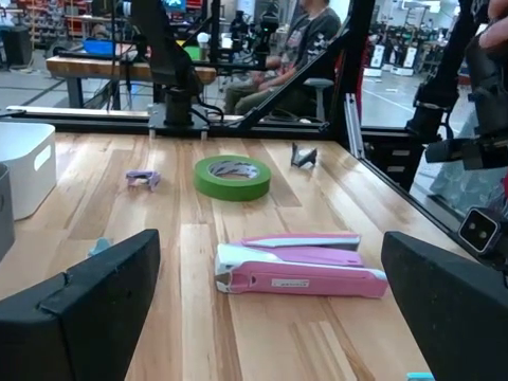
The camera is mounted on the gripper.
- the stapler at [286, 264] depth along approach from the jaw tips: 19.1 cm
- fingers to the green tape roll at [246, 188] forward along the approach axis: 38.2 cm
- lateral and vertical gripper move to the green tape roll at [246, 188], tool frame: left: 1.0 cm, down: 11.1 cm
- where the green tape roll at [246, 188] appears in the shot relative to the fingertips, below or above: above
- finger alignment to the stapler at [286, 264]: right: 2.9 cm, down: 12.1 cm
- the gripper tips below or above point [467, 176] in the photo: below
